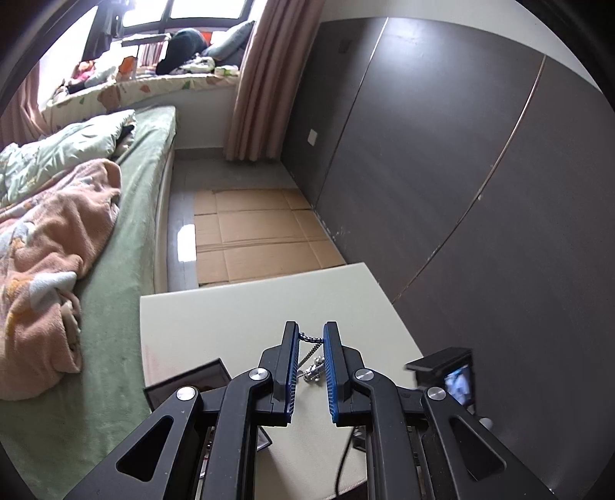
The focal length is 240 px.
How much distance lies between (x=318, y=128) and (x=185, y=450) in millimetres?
1447

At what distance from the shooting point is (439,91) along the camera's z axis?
0.526 metres

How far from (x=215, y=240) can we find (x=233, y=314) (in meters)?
0.772

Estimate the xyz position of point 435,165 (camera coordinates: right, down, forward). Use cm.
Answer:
(40.6, -32.9, 63.3)

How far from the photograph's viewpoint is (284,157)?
1651mm

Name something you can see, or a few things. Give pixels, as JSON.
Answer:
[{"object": "cushioned sill", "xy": [154, 83]}, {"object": "pale patterned quilt", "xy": [58, 150]}, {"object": "rumpled peach blanket", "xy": [46, 262]}]

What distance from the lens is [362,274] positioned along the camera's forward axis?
0.474m

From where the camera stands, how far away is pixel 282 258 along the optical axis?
1054mm

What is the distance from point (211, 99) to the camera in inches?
46.06

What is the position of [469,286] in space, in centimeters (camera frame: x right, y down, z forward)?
(47.8, 5.7, 59.1)

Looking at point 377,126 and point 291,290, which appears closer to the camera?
point 291,290

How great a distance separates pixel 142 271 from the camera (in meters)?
0.363

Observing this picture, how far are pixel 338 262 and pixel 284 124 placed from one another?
107.7 centimetres

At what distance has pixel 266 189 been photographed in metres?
1.407

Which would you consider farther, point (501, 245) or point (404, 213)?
point (404, 213)

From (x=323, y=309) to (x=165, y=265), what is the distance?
1.941ft

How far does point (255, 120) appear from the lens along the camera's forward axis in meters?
1.303

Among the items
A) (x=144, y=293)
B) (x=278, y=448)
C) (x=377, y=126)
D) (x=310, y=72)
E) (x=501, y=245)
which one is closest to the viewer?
(x=278, y=448)
